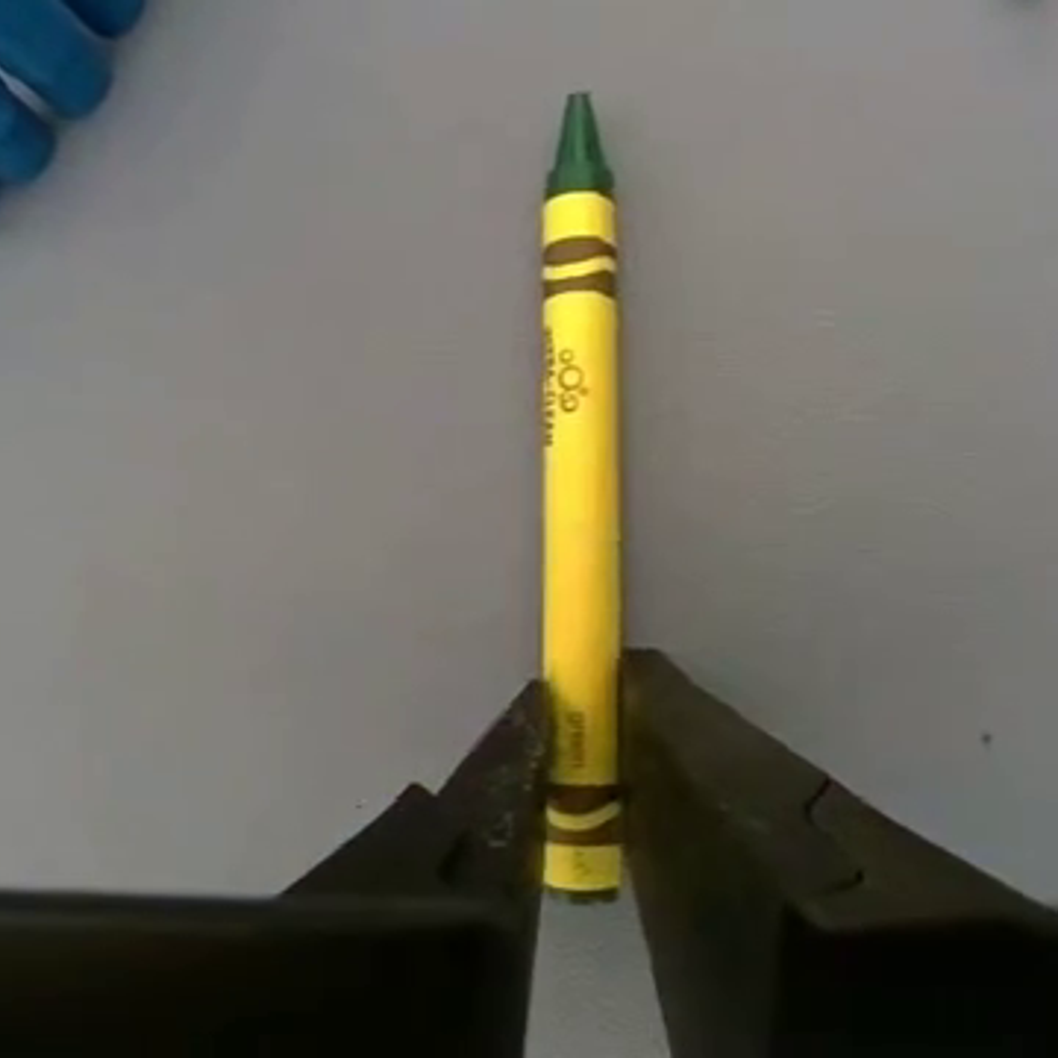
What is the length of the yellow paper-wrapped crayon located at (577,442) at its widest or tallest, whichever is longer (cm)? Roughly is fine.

approx. 9 centimetres

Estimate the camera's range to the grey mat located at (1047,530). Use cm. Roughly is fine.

approx. 10 centimetres

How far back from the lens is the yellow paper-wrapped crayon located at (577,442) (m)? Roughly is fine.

approx. 0.11 metres

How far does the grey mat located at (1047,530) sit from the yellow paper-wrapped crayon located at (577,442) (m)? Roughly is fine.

approx. 0.05 metres

